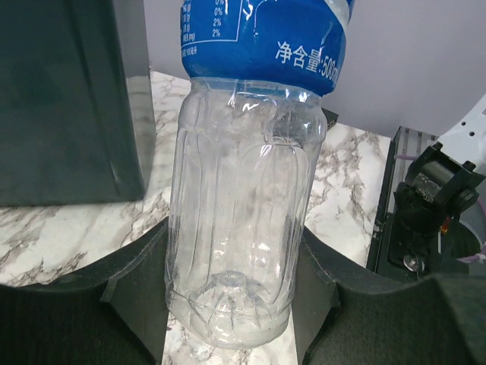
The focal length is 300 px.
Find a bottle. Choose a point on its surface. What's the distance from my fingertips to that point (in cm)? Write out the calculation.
Where the fingertips would meet: pixel (232, 224), depth ≈ 14.9 cm
Bottle: pixel (252, 131), depth ≈ 9.2 cm
Ahead = object depth − fingertip depth = 9.2 − 14.9 = -5.7 cm
Right of the fingertips ≈ 0.9 cm
Down from the fingertips ≈ -3.6 cm
Total distance = √(ahead² + right² + down²) = √((-5.7)² + 0.9² + (-3.6)²) = 6.8 cm
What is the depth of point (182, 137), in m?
0.102
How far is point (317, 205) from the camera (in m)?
0.527
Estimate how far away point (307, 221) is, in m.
0.499
